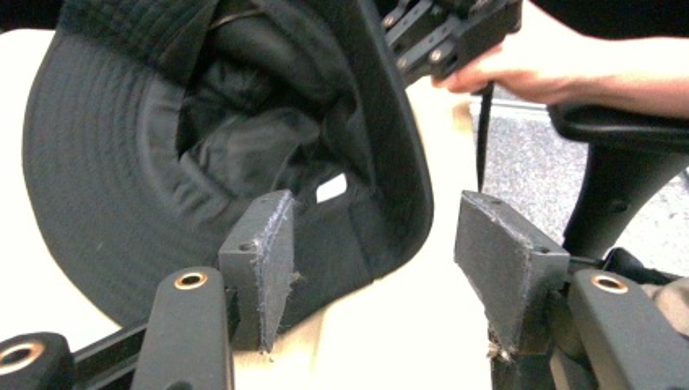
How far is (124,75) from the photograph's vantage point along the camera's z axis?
0.313 m

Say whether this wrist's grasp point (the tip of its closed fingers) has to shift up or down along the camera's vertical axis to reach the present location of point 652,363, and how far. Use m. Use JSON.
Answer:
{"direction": "down", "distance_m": 0.016}

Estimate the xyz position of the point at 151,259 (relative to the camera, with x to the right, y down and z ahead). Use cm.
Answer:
(-14.1, 4.7, 25.7)

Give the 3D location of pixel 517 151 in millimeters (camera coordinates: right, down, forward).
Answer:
(587, -148, 1194)

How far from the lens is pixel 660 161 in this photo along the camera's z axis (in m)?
0.365

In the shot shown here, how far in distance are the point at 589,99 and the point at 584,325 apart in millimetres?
311

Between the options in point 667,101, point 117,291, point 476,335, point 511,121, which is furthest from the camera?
point 511,121

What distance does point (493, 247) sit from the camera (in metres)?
0.085

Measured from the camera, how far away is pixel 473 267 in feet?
0.312

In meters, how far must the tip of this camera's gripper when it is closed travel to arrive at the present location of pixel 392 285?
0.141

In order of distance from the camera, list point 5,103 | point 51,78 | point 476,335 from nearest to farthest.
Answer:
point 476,335 → point 51,78 → point 5,103

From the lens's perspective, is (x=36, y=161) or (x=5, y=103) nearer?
(x=36, y=161)

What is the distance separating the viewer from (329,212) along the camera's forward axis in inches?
10.70

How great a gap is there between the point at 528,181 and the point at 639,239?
1.070ft

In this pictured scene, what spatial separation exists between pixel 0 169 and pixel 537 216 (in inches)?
45.26

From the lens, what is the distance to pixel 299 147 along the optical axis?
306mm

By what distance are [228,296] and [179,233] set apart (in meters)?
0.224

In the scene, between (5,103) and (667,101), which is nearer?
(667,101)

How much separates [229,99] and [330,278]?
0.188 m

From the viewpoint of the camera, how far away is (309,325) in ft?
0.746

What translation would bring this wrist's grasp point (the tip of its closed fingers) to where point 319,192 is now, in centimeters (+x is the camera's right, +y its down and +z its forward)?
(-3.0, -1.0, 17.1)

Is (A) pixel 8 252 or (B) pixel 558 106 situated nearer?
(A) pixel 8 252

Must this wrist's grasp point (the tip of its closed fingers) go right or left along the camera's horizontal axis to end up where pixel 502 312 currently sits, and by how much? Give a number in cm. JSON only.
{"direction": "right", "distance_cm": 2.7}

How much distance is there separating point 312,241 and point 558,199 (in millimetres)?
1066

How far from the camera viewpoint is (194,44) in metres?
0.297

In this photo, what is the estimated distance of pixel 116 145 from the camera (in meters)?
0.305

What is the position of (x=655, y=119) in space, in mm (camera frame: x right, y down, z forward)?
(272, -67, 307)
